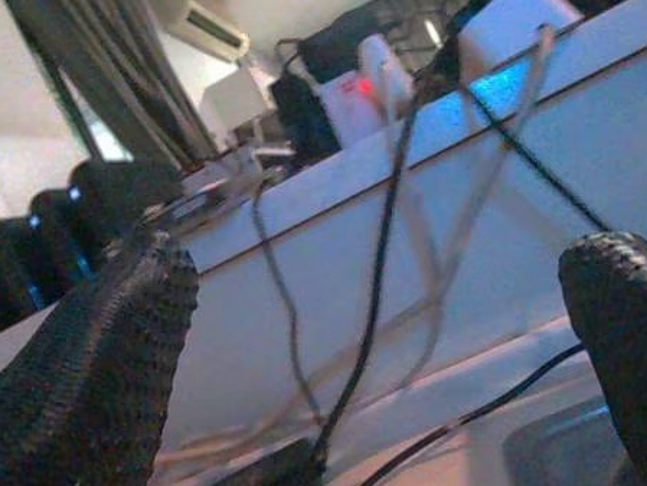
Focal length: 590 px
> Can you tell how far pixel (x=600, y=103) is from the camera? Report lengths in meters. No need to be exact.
0.41
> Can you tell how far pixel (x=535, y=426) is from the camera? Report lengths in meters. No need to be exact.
0.41
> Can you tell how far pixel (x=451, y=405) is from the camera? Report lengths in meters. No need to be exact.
0.47
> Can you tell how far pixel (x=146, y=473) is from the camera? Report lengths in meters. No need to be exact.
0.08
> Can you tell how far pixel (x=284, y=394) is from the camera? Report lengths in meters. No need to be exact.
0.49
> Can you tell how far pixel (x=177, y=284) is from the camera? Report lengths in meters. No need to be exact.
0.09
